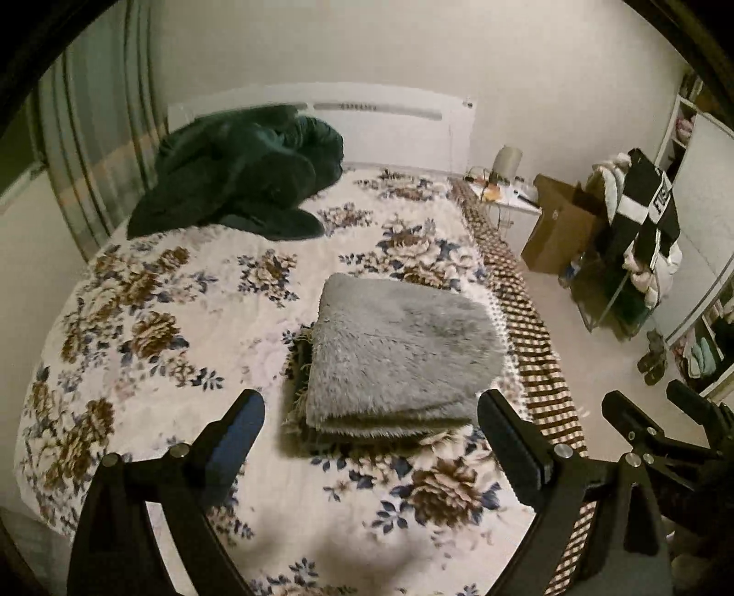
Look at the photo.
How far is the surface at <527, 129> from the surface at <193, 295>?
196.4 centimeters.
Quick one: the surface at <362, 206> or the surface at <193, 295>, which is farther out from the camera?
The surface at <362, 206>.
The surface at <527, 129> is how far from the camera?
129.5 centimeters.
